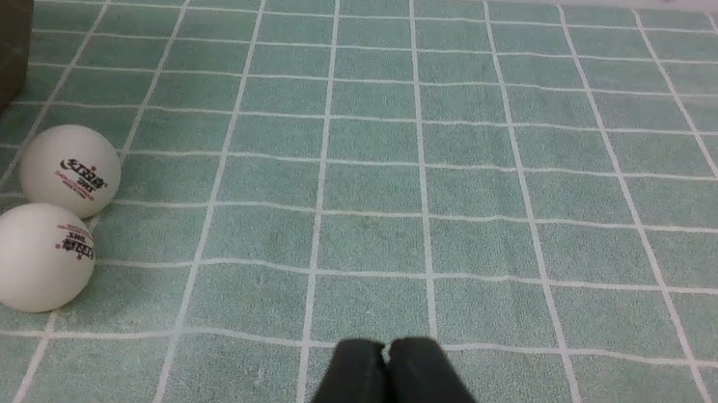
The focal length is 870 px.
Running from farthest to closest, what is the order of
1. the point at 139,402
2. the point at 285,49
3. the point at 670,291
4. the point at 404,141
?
1. the point at 285,49
2. the point at 404,141
3. the point at 670,291
4. the point at 139,402

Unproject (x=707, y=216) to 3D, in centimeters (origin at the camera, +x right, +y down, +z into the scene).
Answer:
(15.6, 0.7, 39.3)

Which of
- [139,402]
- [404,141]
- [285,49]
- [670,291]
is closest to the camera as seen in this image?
[139,402]

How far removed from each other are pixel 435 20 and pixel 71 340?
0.31 metres

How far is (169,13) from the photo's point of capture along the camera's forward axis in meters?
0.54

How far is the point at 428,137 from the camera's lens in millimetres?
435

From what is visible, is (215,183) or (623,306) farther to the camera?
(215,183)

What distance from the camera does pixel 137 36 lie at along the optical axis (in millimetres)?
516

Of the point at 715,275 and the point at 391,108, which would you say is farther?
the point at 391,108

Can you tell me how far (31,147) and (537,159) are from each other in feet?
0.75

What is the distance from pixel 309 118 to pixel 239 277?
0.404 ft

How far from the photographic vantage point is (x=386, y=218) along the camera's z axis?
385mm

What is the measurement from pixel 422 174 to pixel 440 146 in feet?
0.09

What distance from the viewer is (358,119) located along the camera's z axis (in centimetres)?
44.9

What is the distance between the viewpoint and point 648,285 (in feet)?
1.17

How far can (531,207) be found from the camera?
0.39 metres

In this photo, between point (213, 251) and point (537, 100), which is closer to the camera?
point (213, 251)

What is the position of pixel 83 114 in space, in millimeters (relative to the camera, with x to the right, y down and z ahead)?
(-141, -45, 448)

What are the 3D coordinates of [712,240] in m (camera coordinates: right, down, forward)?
(0.152, 0.017, 0.379)

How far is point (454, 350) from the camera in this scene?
325 mm

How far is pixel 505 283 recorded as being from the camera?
35.4cm

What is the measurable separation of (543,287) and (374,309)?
0.227 ft

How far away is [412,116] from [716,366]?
19.6cm
